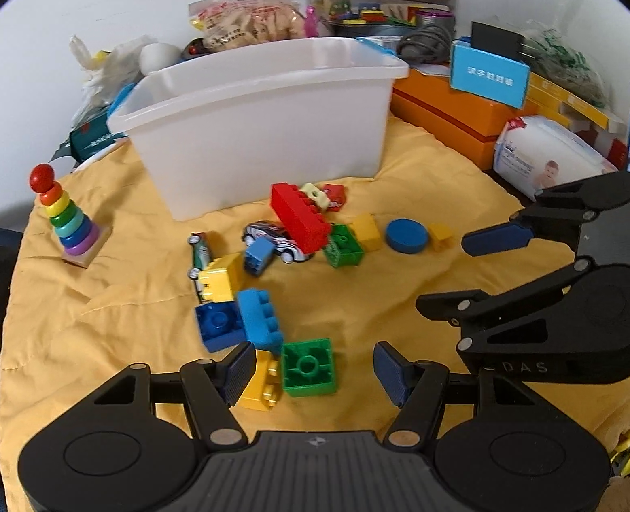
What's the z-distance of point (115,384) from the camera in inches?
2.8 inches
Camera-to-point (494,400) range in inches?
2.6 inches
is point (493,117) further away than 5.4 inches from cam
Reply YES or NO.
YES
If you measured straight from point (62,243) to point (169,256) with a ruler, what would you get in inches?
6.0 inches
How far from the camera would you say point (62,243) is in inches?
9.9 inches
What distance is there between point (493,117) and point (494,400) in inches?
13.5 inches
